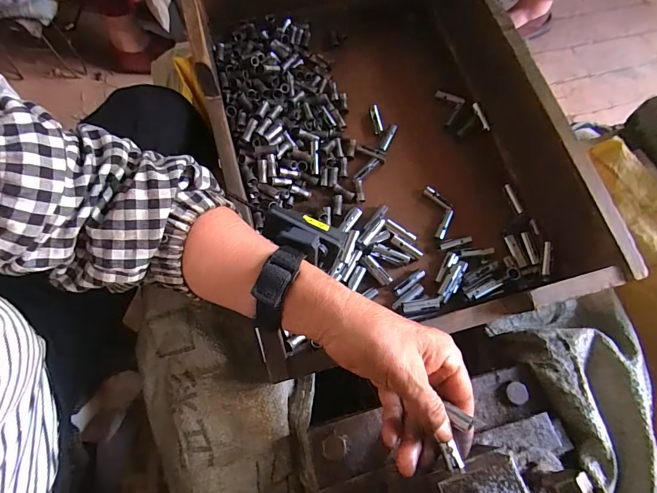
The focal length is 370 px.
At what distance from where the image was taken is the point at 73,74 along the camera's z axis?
1.030 metres

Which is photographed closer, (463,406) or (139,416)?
(463,406)

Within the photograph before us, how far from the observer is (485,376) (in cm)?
34.3

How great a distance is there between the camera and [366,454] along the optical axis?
0.315 m

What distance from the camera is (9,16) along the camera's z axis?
32.68 inches

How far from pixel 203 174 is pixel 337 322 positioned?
0.162 metres

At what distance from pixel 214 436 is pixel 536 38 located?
1323 millimetres

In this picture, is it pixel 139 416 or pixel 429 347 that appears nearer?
pixel 429 347

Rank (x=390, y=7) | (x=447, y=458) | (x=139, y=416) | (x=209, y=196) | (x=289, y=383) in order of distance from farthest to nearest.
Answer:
(x=139, y=416) → (x=390, y=7) → (x=289, y=383) → (x=209, y=196) → (x=447, y=458)

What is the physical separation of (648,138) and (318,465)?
22.53 inches

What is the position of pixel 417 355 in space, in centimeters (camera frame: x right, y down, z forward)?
(6.1, 7.5, 25.7)

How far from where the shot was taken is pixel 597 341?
0.347 metres

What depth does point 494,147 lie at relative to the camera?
45.0 cm

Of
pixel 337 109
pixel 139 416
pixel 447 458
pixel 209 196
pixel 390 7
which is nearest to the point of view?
pixel 447 458

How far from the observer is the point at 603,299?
397mm

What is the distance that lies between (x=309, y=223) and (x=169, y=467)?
27.5 cm

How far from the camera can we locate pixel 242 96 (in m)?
0.414

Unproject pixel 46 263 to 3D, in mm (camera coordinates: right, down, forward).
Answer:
(-193, 11, 256)

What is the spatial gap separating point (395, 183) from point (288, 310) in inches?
9.86

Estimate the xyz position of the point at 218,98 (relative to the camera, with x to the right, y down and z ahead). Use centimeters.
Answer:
(-11.9, -16.0, 40.4)

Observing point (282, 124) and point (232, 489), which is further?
point (282, 124)

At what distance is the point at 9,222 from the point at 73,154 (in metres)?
0.067

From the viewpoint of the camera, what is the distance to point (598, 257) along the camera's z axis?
34.3cm
